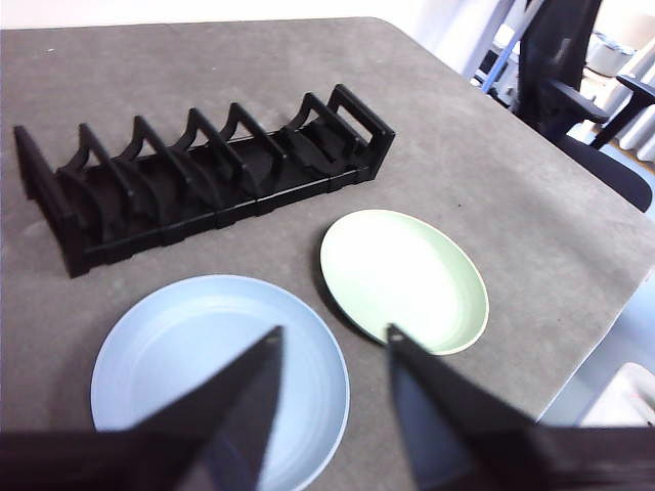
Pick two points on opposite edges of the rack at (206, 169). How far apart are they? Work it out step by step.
Real span ≈ 40.6 cm
Opposite edges: (37, 202), (385, 157)
Span in the image = √((385 − 37)² + (202 − 157)²) = 351 px
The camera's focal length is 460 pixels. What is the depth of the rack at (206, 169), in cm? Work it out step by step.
Depth = focal length × real span ÷ span in the image = 460 × 40.6 ÷ 351 = 53.2 cm
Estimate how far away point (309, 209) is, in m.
0.57
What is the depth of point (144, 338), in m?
0.38
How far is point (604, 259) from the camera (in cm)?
70.5
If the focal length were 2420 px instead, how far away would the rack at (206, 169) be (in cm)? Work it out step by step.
Depth = focal length × real span ÷ span in the image = 2420 × 40.6 ÷ 351 = 279.9 cm
